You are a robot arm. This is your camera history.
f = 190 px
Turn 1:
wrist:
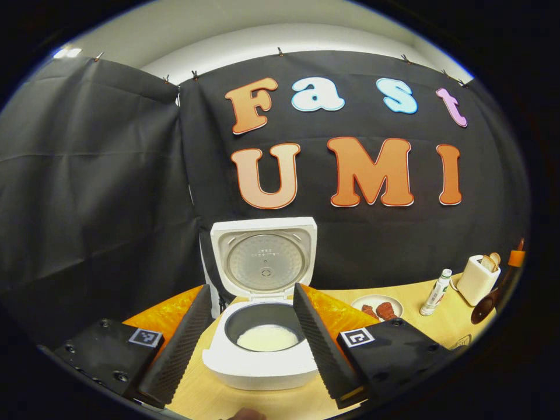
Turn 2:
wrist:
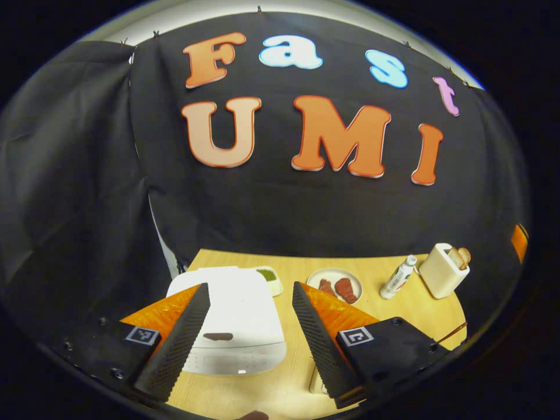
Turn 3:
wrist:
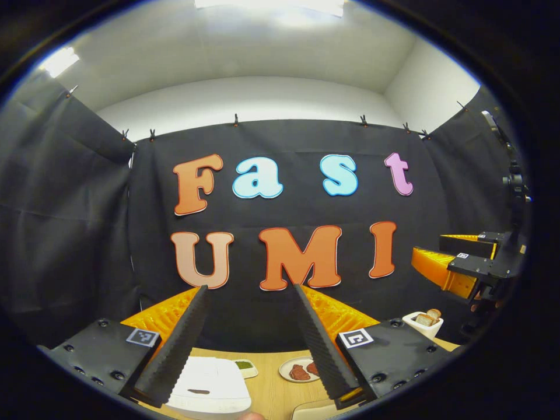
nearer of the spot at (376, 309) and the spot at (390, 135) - the spot at (376, 309)
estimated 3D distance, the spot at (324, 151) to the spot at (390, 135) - 0.458m
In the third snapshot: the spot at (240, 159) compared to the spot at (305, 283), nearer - the spot at (305, 283)
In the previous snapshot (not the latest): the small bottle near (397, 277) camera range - 0.472m
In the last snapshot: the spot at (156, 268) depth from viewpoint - 0.794m
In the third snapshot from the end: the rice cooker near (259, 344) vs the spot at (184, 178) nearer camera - the rice cooker near (259, 344)
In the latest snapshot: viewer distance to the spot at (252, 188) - 0.828m
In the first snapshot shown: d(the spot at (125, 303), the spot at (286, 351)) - 0.629m
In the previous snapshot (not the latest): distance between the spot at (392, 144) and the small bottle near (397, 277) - 0.487m
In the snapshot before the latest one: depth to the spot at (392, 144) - 0.521m
